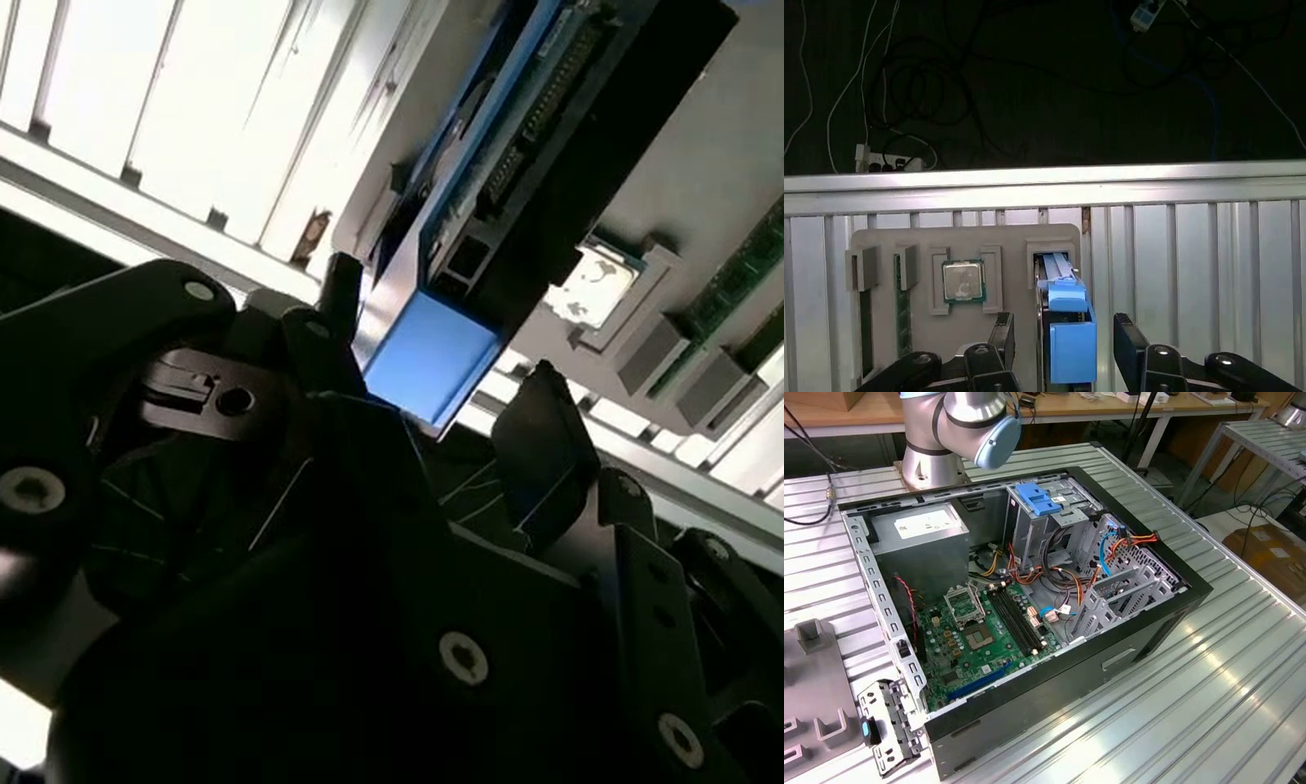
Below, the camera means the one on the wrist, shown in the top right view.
With the gripper opened to 9 cm, will the processor chip at pixel 962,282 fit between the fingers? Answer: yes
Distance from the disk at pixel 1071,347 to the processor chip at pixel 962,282? (in centimetres) Just the number. Answer: 16.1
Looking at this photo, what's the depth of the processor chip at pixel 962,282? (in centimetres) Just the number. Answer: 27.8
